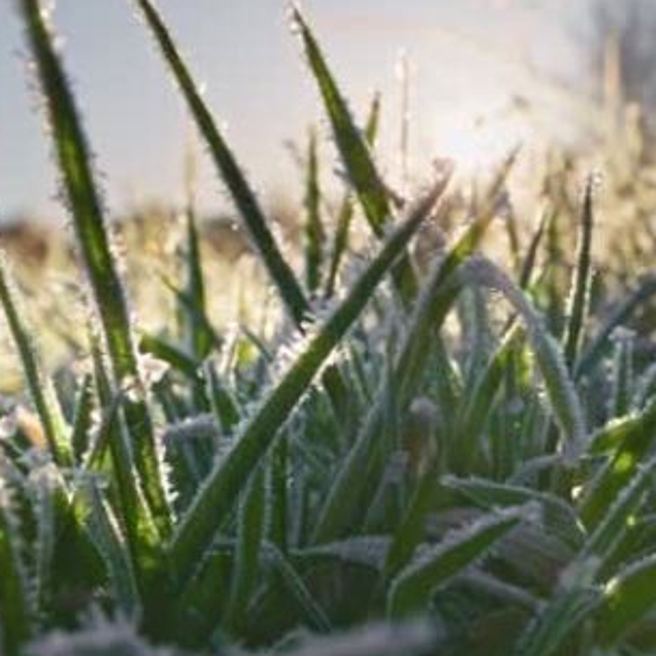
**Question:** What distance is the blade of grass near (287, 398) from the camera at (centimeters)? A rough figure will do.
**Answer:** 29 cm.

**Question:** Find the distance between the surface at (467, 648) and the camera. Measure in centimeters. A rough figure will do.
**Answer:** 32 cm.

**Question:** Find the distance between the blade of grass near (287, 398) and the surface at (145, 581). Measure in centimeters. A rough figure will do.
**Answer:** 3 cm.

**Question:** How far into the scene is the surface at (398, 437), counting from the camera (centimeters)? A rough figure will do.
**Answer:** 34 cm.

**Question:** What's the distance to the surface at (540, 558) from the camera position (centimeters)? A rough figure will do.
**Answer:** 32 cm.

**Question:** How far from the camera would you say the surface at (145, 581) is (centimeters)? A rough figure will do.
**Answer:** 30 cm.

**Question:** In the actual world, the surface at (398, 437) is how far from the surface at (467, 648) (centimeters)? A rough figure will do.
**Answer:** 4 cm.

